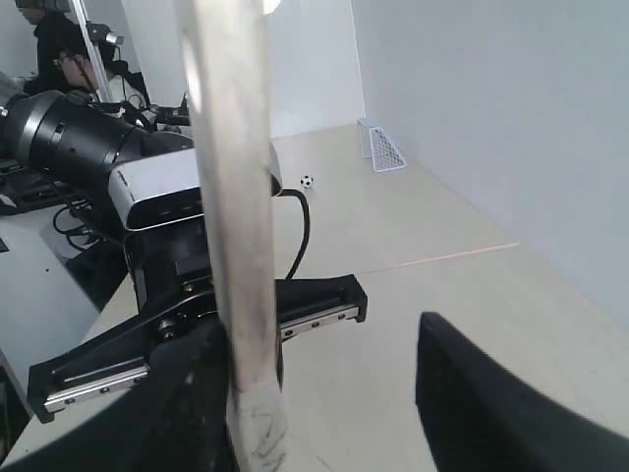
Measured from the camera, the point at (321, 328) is 65.3 cm away.
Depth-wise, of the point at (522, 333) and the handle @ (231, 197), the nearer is the handle @ (231, 197).
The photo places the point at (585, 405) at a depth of 46.1 cm.
